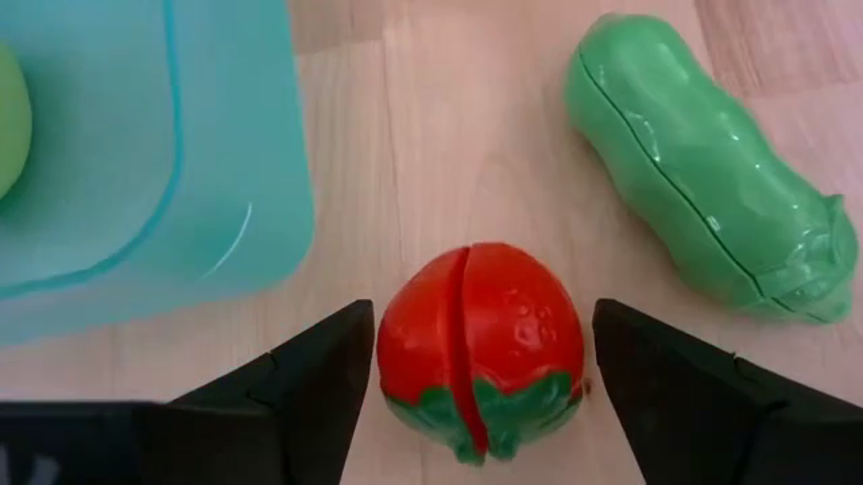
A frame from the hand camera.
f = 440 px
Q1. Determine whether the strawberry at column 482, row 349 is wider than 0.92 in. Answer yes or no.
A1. yes

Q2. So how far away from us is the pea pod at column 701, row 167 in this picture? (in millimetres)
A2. 87 mm

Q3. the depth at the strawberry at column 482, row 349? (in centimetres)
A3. 8.3 cm

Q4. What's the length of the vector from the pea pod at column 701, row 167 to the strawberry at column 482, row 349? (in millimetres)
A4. 57 mm

